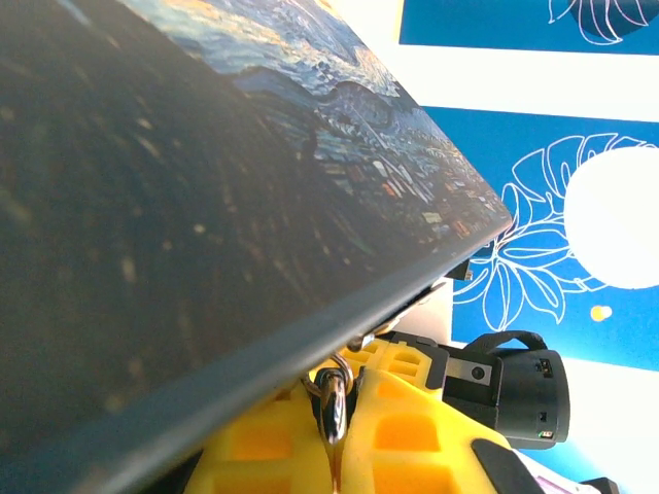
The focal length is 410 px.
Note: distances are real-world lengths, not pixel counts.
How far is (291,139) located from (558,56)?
0.815 m

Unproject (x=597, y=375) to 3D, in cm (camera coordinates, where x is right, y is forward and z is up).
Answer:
(45.7, 68.6, -22.3)

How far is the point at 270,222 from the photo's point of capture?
60 millimetres

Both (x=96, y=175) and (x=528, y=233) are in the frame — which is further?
(x=528, y=233)

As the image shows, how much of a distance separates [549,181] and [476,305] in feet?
0.823

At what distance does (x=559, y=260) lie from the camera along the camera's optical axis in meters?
0.697

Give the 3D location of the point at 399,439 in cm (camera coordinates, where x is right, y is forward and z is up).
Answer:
(1.2, 7.1, -3.4)

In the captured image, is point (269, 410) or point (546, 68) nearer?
point (269, 410)

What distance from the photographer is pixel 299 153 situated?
0.074 meters

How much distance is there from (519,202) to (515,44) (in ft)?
0.933

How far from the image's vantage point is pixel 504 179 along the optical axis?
71.6 cm

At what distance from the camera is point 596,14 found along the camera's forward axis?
27.37 inches

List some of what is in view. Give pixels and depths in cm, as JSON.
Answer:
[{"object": "padlock", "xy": [332, 399], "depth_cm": 7.5}]

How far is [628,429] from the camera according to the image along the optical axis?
0.681 metres

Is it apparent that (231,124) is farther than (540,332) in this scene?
No

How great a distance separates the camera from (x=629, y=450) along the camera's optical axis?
68.2 cm

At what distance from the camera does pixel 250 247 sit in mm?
55

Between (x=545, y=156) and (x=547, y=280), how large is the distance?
216 mm
